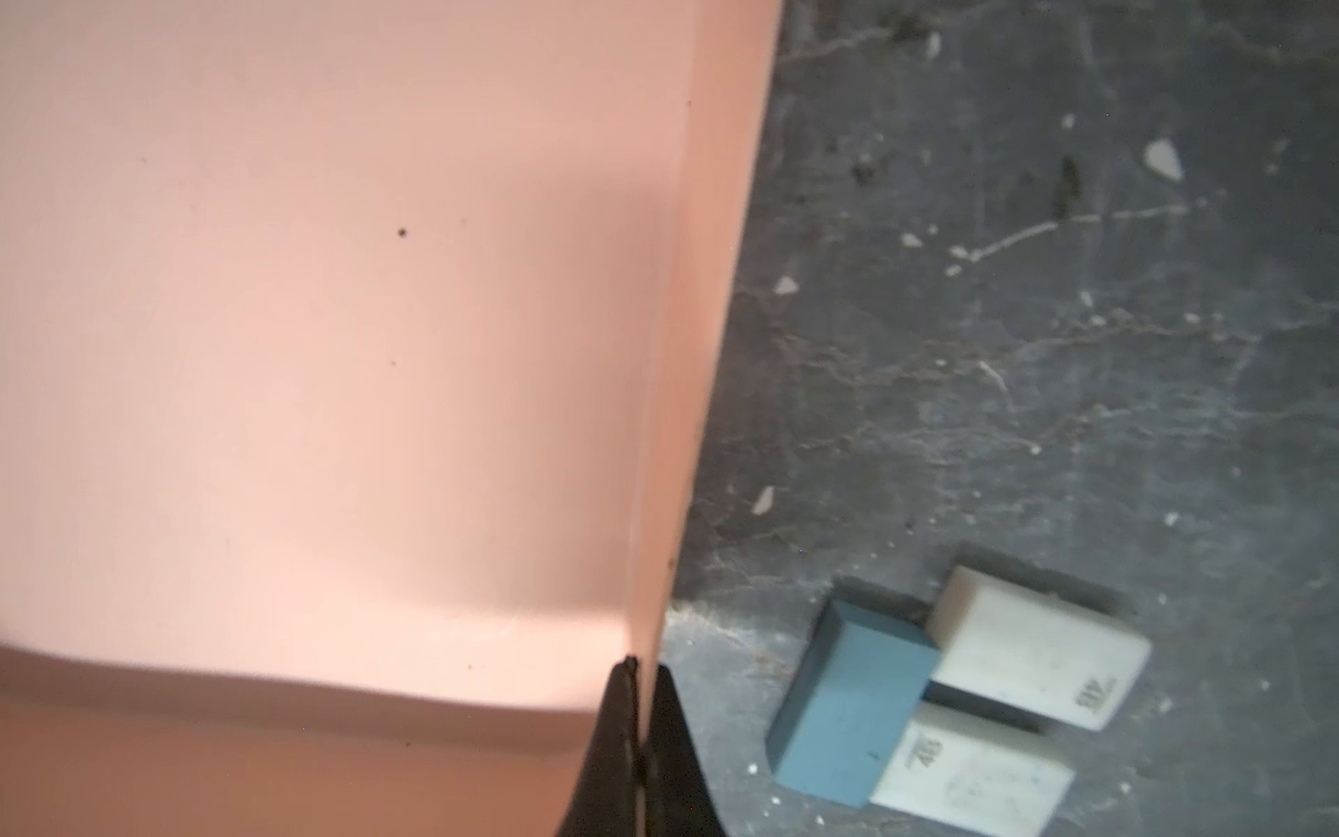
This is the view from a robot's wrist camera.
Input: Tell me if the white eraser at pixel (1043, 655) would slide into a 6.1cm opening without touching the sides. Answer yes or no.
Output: Yes
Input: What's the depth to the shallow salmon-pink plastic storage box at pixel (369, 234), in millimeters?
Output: Depth: 94mm.
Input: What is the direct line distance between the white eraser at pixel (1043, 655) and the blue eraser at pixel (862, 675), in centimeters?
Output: Around 4.3cm, point to point.
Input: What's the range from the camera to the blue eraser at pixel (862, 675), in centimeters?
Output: The depth is 11.0cm.
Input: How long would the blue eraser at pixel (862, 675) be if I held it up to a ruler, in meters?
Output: 0.046m or so.
